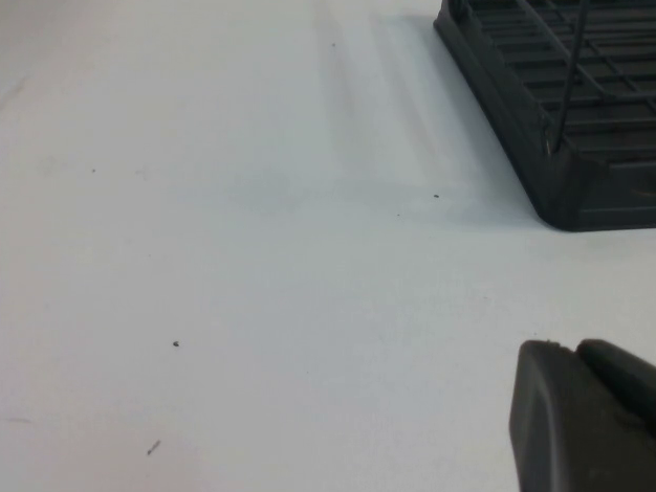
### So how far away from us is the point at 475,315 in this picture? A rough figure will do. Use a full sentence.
The point at 475,315 lies at roughly 32 centimetres from the camera.

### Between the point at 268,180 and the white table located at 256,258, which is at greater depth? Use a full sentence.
As for the point at 268,180 and the white table located at 256,258, the farther away is the point at 268,180.

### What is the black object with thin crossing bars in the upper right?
It looks like a wire rack, possibly a dish rack, with only part of it in view.

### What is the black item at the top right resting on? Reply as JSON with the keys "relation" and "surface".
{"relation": "on", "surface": "white tabletop"}

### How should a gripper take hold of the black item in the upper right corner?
Grip it by its solid outer rim rather than the thin bars, and keep it level while lifting.

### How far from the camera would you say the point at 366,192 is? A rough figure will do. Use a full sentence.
The distance between the lens and the point at 366,192 is 40 centimetres.

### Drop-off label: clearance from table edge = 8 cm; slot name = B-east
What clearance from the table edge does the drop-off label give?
8 cm

